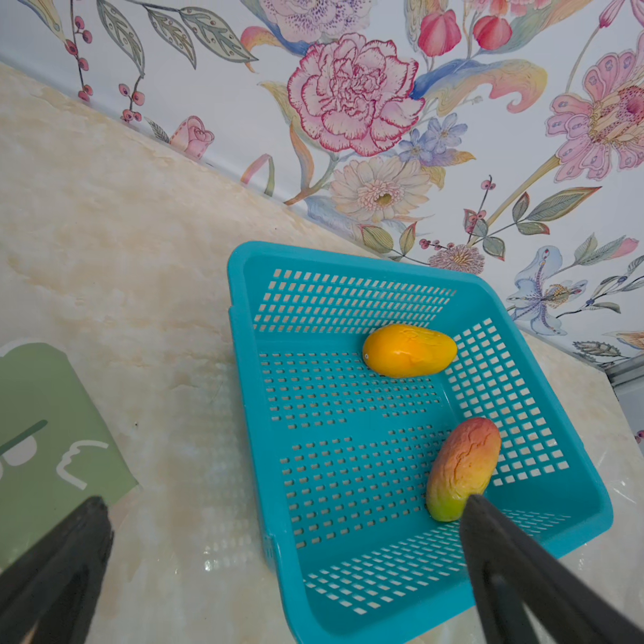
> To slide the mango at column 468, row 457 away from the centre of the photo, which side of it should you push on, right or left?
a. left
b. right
a. left
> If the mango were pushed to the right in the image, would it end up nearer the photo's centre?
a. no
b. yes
a. no
